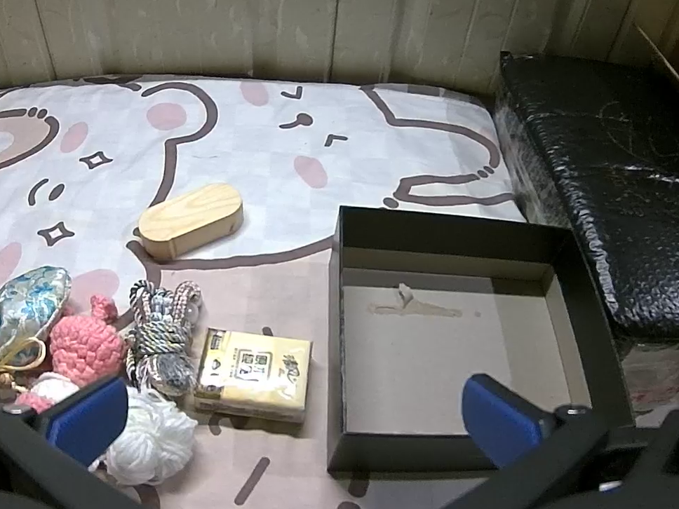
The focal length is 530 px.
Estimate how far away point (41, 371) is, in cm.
32.1
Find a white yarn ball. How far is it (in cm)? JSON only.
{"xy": [156, 441], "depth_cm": 29.1}
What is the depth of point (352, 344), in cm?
38.6
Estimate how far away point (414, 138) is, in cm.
53.9
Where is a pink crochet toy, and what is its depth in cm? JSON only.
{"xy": [82, 343], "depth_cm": 32.3}
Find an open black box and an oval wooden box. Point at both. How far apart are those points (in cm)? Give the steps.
Open black box: at (457, 339), depth ≈ 39.0 cm
Oval wooden box: at (192, 221), depth ≈ 42.1 cm
Offset across the image ≈ 22.9 cm
Depth offset = 42.1 - 39.0 = 3.1 cm
Total distance = √(offset across the image² + depth offset²) = √(22.9² + 3.1²) = 23.1 cm
